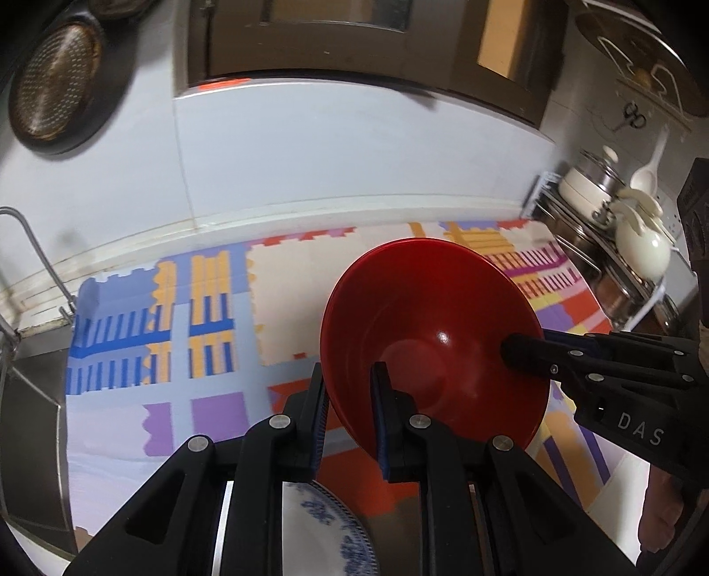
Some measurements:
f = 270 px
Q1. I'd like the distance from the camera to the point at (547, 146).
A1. about 43.4 cm

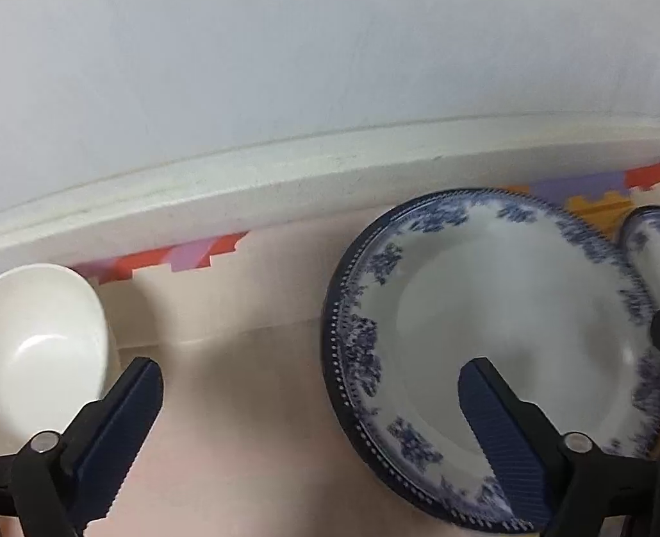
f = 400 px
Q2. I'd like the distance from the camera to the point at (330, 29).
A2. about 17.6 cm

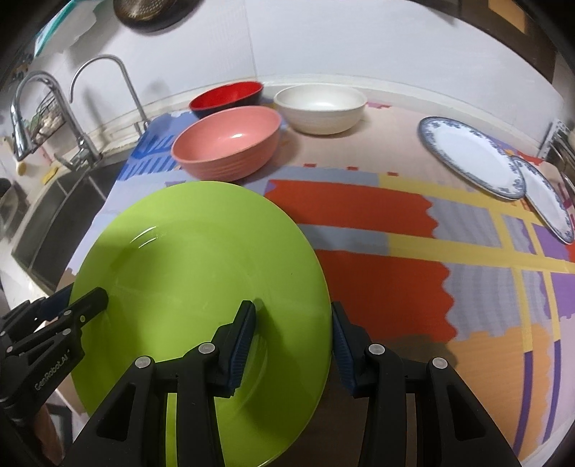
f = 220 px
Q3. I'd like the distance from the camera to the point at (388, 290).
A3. about 15.6 cm

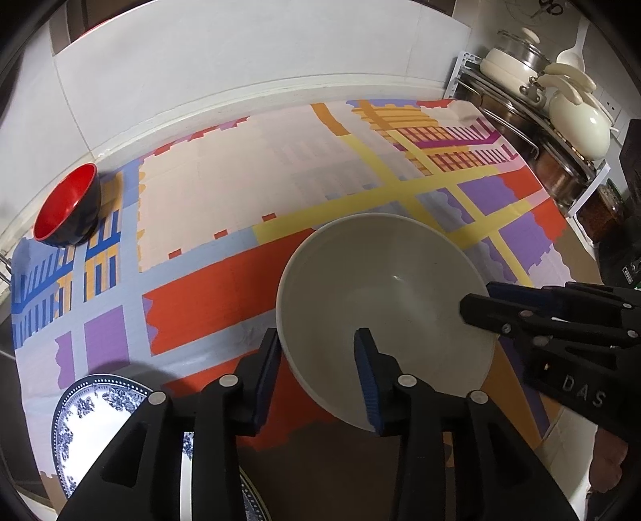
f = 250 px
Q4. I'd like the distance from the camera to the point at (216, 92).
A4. about 26.2 cm

